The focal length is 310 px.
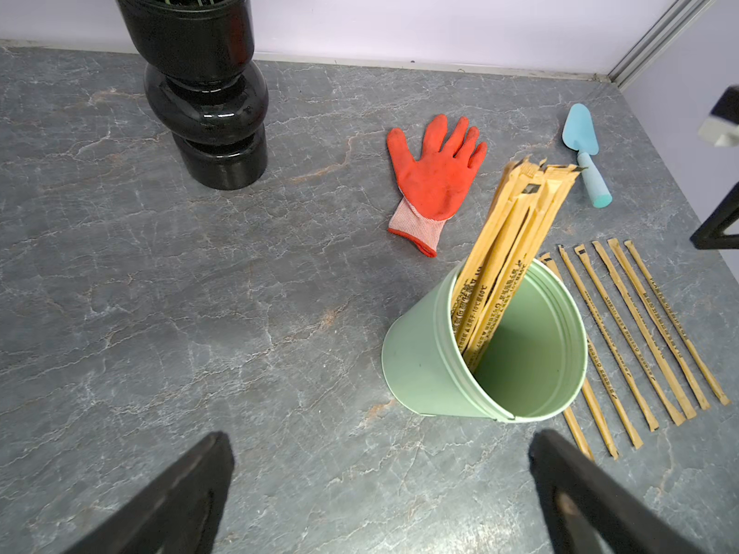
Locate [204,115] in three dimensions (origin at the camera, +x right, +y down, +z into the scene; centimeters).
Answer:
(-14.4, -13.2, 27.2)

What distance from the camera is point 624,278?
45.3cm

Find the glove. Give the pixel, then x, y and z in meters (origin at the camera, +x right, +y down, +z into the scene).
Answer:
[439, 177], at (0.096, -0.127, 0.422)

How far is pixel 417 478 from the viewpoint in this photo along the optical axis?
29.9 cm

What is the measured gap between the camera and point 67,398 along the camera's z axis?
263 mm

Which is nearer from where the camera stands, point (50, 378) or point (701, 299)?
point (50, 378)

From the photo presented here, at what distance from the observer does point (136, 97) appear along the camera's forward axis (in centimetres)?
37.5

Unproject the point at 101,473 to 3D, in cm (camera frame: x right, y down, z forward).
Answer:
(-21.2, 14.5, 25.1)

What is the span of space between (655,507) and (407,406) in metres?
0.304

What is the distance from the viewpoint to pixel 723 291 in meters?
0.493

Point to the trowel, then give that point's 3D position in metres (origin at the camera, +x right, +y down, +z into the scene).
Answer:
(581,130), at (0.368, -0.238, 0.529)

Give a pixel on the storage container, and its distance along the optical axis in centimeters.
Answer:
[421, 356], 22.6 centimeters

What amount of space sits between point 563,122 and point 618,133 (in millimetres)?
126

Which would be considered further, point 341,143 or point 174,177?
point 341,143

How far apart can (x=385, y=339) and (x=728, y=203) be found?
0.336 meters

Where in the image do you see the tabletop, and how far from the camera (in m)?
[119, 288], 0.299 m

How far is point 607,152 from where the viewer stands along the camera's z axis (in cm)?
55.2

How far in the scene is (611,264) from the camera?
1.489 feet

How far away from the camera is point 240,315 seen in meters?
0.315

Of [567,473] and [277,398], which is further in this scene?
[277,398]

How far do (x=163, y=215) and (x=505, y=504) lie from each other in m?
0.447

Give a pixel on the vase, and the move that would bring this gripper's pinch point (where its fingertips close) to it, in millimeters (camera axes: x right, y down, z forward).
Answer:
(212, 109), offset (-139, -186, 177)
